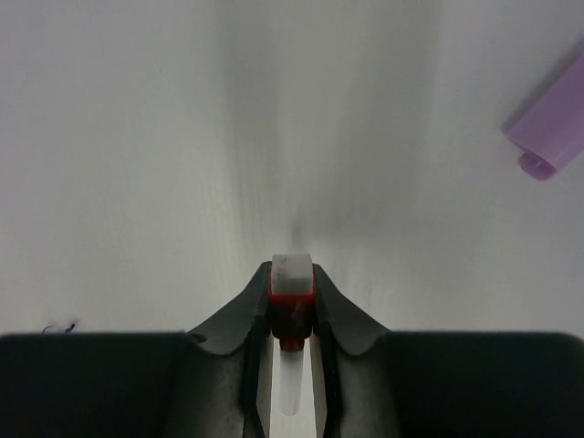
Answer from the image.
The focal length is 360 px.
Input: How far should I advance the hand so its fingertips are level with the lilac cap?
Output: Estimated 0.019m.
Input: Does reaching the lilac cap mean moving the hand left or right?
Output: My answer: right.
